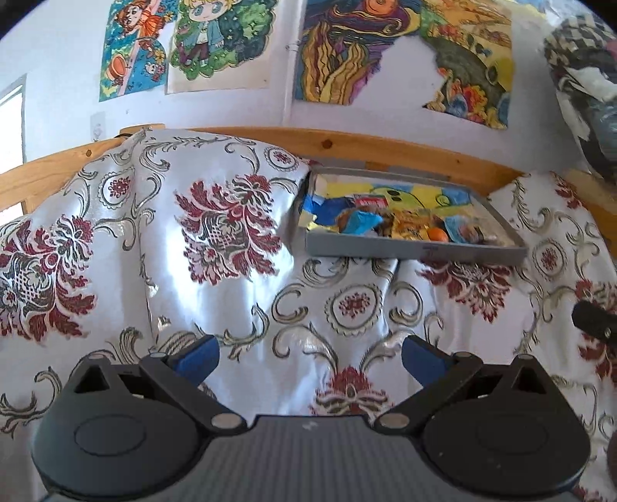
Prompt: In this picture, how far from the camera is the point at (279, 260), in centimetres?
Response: 36.4

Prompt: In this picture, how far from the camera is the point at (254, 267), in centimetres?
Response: 33.6

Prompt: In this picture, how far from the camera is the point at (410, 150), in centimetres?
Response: 52.3

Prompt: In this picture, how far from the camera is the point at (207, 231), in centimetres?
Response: 33.5

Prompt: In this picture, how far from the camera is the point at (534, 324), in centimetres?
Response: 30.3

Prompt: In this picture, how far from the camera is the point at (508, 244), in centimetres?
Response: 36.2

